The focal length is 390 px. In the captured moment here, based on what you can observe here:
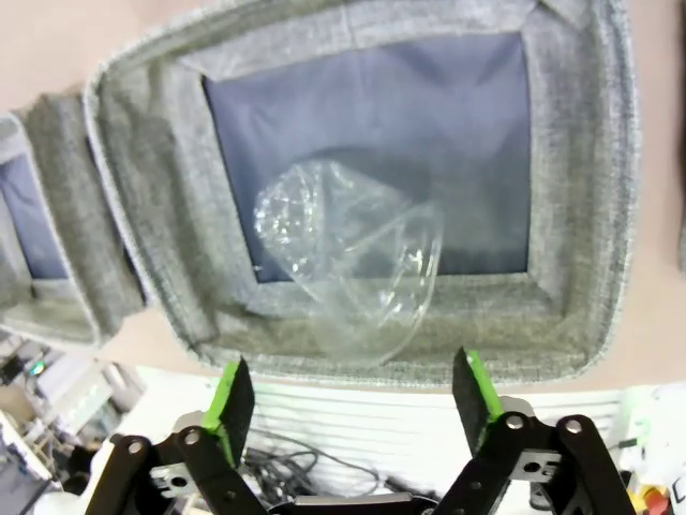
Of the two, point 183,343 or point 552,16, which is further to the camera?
point 183,343

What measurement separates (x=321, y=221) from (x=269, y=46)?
0.404 feet

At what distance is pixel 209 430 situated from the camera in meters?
0.10

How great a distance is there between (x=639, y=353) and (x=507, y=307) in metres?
0.14

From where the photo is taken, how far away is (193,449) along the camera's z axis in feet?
0.30

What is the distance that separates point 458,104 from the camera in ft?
0.69

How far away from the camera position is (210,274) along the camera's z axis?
29.2cm

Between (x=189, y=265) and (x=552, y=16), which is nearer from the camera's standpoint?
(x=552, y=16)

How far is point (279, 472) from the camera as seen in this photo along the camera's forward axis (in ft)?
2.30

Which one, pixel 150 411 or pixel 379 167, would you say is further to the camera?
pixel 150 411

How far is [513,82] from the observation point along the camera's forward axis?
19.4cm

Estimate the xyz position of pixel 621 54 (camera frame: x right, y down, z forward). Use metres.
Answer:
(0.121, -0.092, 0.119)

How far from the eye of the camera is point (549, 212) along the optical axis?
221 mm

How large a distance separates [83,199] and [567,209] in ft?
1.15

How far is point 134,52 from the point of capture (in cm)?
17.1

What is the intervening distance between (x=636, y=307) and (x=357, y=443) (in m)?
0.49

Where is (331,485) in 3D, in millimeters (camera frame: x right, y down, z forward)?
(-16, 433, 701)

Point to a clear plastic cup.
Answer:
(354, 259)
